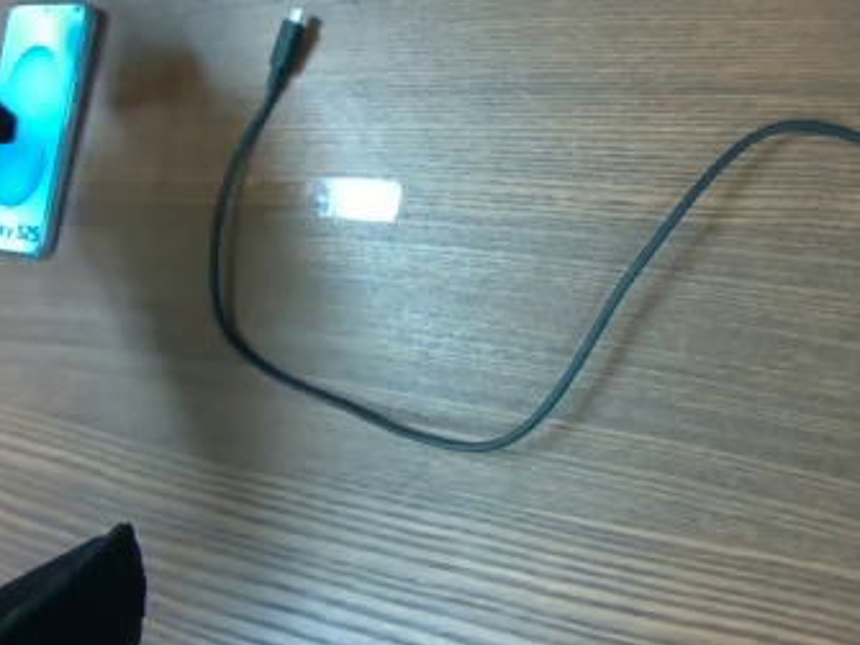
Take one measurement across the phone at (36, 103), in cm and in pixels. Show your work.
True span ≈ 14.2 cm
Edges: (5, 251), (57, 4)
Span in pixels = √((57 − 5)² + (251 − 4)²) = 252 px
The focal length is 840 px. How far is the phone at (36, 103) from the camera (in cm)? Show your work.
Distance = focal length × true span / span in pixels = 840 × 14.2 / 252 = 47.3 cm
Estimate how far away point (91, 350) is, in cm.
43.1
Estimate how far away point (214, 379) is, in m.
0.397
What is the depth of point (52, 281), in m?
0.449
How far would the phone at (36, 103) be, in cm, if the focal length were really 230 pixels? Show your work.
Distance = focal length × true span / span in pixels = 230 × 14.2 / 252 = 13.0 cm
